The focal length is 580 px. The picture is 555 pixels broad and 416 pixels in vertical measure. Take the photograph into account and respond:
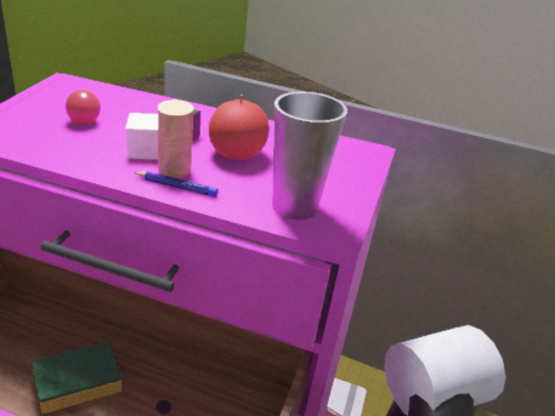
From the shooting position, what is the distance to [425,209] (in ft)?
4.531

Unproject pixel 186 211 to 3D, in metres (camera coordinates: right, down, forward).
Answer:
(-0.092, 0.004, 0.573)

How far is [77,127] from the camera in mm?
689

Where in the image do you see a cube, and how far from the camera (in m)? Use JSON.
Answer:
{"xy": [142, 136], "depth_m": 0.627}

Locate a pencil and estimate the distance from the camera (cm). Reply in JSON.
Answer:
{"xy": [179, 183], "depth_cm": 59.5}

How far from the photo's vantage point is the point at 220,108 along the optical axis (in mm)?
639

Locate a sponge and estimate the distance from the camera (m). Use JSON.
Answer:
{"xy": [77, 376], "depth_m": 0.641}

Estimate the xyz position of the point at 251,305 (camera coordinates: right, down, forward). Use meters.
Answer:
(-0.027, 0.100, 0.593)

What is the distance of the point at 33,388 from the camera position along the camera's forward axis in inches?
25.61

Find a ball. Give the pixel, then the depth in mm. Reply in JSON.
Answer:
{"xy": [83, 107], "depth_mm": 670}

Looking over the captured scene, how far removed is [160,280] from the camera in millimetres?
571

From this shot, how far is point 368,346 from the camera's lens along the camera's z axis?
1.651 m

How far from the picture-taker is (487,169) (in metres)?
1.284

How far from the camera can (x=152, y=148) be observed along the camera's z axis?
0.636 meters
